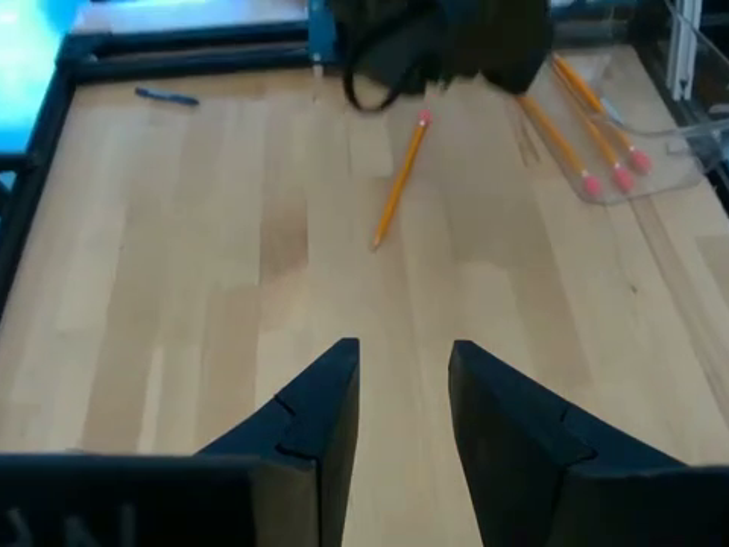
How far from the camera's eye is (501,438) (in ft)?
0.247

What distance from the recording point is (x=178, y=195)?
1.721 feet

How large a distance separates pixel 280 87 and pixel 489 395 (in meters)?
0.599

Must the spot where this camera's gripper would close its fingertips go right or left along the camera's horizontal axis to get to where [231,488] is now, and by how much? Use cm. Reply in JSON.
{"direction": "left", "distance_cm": 1.9}

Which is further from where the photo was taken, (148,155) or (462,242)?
(148,155)

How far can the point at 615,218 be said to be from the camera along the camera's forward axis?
1.620ft

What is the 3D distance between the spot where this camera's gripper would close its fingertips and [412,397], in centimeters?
30.9

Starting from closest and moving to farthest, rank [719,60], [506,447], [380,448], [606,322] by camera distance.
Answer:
1. [506,447]
2. [380,448]
3. [606,322]
4. [719,60]

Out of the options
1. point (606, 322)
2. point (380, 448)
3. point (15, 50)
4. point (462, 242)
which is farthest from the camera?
point (15, 50)

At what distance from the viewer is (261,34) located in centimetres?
64.0

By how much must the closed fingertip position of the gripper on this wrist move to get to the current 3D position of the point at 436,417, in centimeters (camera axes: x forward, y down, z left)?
(28.7, 9.6, -4.9)

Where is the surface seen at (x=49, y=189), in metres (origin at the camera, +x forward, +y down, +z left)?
(0.533, -0.092, 0.346)

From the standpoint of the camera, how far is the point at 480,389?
0.083 m

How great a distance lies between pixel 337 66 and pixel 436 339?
1.258 ft

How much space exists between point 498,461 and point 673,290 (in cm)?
45.6

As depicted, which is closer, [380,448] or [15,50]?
[380,448]

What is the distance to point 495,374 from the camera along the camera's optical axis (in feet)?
0.277

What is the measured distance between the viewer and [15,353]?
0.436 meters

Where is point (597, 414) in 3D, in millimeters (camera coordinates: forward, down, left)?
(394, 113, -188)

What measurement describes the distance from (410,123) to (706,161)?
31.8cm

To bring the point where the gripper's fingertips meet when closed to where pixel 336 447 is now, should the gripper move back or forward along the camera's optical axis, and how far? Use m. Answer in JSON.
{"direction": "back", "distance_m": 0.039}

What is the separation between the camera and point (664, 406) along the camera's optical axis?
1.298ft

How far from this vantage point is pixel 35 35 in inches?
86.98

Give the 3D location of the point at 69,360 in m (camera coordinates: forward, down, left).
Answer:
(0.430, 0.077, 0.262)

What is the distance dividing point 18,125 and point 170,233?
1895mm

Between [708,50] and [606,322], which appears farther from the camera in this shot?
[708,50]

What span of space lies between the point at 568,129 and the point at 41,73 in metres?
2.306
